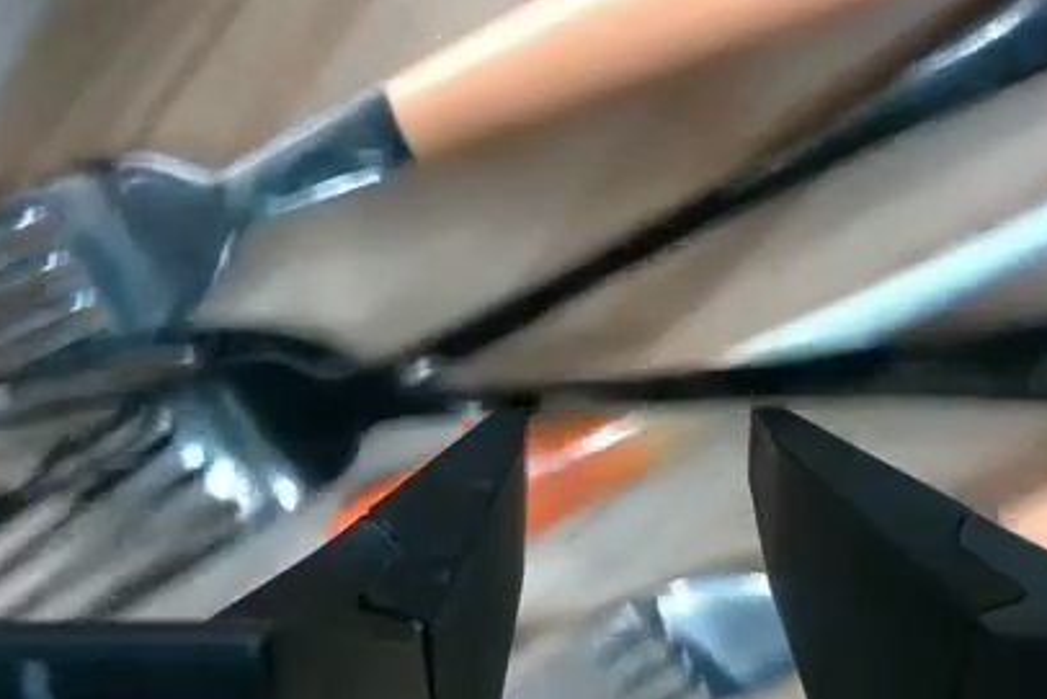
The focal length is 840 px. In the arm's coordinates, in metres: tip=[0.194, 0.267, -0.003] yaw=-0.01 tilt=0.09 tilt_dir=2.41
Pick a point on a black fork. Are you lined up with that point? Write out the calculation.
Black fork: pixel (774, 380)
Spot straight below the gripper: (646, 425)
Gap right in the picture ≈ 0.017 m
Gap up in the picture ≈ 0.008 m
Picture right, in the arm's axes = (cos(yaw), sin(yaw)) = (cos(-0.01), sin(-0.01)) = (1.000, -0.010)
Picture up, in the arm's axes = (-sin(yaw), cos(yaw)) = (0.010, 1.000)
Move = gap right × picture right + gap up × picture up = 0.017 × (1.000, -0.010) + 0.008 × (0.010, 1.000) = (0.017, 0.008) m
New position = tip + move = (0.194, 0.267) + (0.017, 0.008) = (0.211, 0.275) m
Length of the move = √(0.017² + 0.008²) = 0.019 m
Lined up (within 0.02 m)? 0.019 < 0.02, so yes
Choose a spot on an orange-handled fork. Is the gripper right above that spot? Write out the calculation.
Orange-handled fork: pixel (591, 24)
Spot straight below the gripper: (646, 425)
Gap right in the picture ≈ -0.008 m
Gap up in the picture ≈ 0.053 m
Picture right, in the arm's axes = (cos(yaw), sin(yaw)) = (cos(-0.01), sin(-0.01)) = (1.000, -0.010)
Picture up, in the arm's axes = (-sin(yaw), cos(yaw)) = (0.010, 1.000)
Move = gap right × picture right + gap up × picture up = -0.008 × (1.000, -0.010) + 0.053 × (0.010, 1.000) = (-0.007, 0.053) m
New position = tip + move = (0.194, 0.267) + (-0.007, 0.053) = (0.187, 0.320) m
Length of the move = √((-0.007)² + 0.053²) = 0.053 m
Lined up (within 0.02 m)? 0.053 ≥ 0.02, so no
